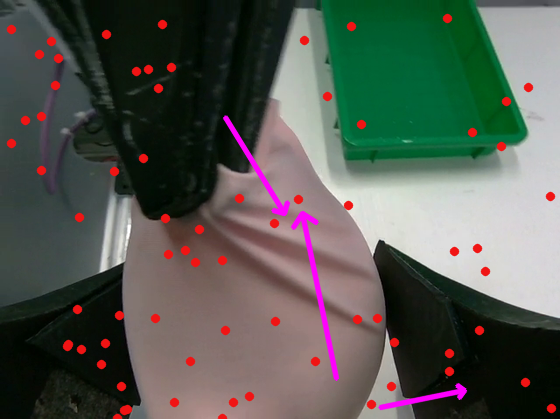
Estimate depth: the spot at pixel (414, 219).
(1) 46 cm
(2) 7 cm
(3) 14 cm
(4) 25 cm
(1)
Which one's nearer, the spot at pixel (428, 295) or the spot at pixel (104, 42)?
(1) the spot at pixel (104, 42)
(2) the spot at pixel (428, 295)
(1)
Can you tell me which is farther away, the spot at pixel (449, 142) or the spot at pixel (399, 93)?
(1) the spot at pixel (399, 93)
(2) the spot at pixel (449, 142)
(1)
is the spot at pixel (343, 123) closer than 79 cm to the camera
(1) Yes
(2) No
(1)
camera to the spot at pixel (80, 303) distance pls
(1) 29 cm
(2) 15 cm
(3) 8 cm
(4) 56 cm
(3)
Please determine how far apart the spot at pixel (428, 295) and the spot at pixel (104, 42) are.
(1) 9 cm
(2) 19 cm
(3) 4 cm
(1)
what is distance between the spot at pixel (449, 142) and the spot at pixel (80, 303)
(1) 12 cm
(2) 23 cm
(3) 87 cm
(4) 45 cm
(4)
